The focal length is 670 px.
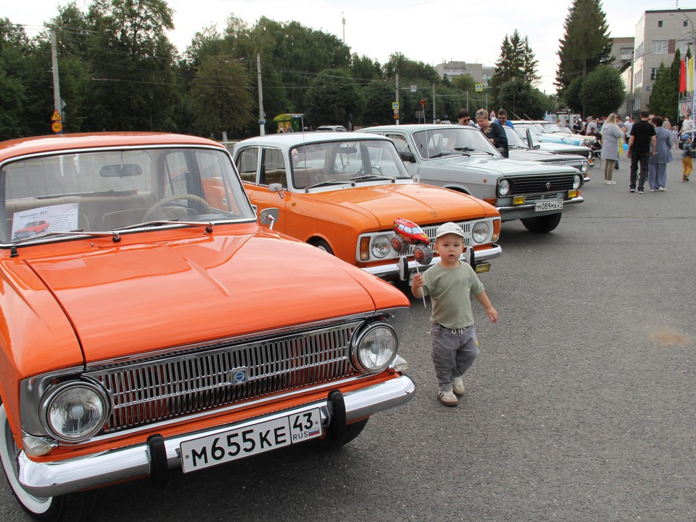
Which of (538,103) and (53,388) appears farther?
(538,103)

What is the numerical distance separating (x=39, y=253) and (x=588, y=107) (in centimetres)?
8120

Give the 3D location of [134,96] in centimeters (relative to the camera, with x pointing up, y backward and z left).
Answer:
(1646, -6654, 2128)

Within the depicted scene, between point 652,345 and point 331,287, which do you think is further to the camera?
point 652,345

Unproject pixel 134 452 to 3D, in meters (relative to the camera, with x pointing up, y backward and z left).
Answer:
(-0.75, -2.59, 0.83)

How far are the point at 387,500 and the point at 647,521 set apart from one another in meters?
1.19

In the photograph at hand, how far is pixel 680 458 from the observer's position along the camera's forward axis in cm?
363

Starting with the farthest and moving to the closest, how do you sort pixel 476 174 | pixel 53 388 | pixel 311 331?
pixel 476 174 → pixel 311 331 → pixel 53 388

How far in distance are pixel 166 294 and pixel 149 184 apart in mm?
1482

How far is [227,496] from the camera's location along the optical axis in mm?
3312

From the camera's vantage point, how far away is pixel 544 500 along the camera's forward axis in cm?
324

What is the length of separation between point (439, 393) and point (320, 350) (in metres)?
1.61

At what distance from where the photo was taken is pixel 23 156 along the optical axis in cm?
398

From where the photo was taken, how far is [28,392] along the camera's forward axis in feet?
8.20

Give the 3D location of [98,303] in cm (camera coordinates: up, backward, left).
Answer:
(-18, -284, 107)

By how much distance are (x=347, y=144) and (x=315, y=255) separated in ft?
13.5

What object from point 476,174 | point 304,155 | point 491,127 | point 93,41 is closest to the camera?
point 304,155

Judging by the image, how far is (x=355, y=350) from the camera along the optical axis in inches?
123

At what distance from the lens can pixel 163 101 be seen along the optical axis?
228 ft

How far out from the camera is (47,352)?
249 centimetres

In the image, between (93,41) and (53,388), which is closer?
(53,388)

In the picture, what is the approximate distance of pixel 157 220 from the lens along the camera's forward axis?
4.03 meters

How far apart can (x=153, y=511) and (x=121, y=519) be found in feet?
0.48
